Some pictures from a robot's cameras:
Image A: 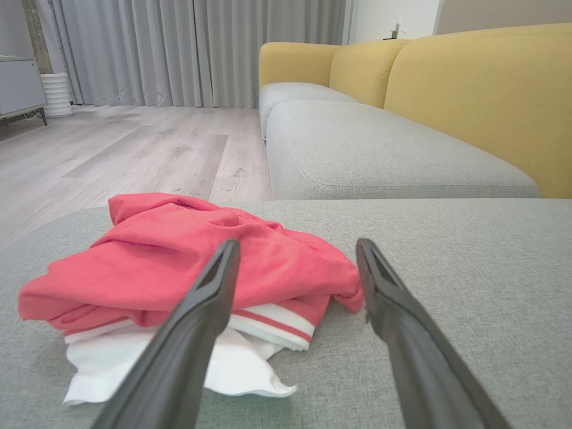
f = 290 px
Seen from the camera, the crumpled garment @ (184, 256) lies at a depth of sixteen centimetres.
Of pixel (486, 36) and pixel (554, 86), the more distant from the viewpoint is pixel (486, 36).
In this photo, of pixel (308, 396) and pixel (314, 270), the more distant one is pixel (314, 270).
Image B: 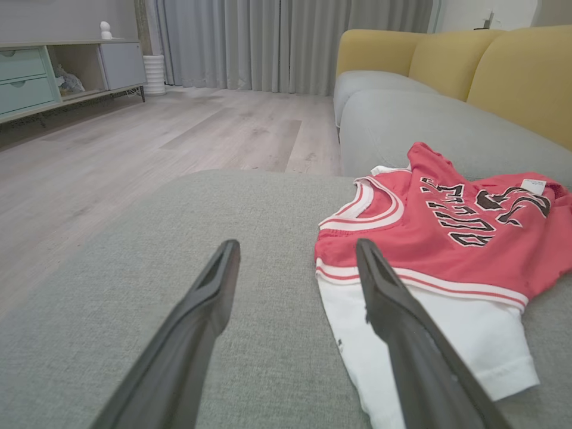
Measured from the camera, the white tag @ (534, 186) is thirty-five centimetres away.
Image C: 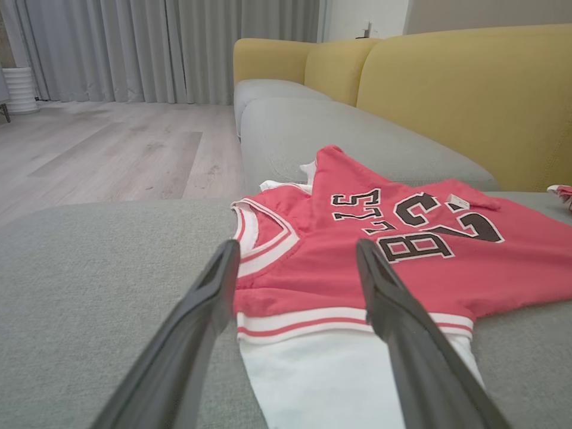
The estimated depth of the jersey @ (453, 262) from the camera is twenty-five centimetres.
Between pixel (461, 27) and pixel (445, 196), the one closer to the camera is pixel (445, 196).
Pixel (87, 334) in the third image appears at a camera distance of nineteen centimetres.
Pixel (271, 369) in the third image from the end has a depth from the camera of fifteen centimetres.
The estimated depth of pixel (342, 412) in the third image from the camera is fourteen centimetres.
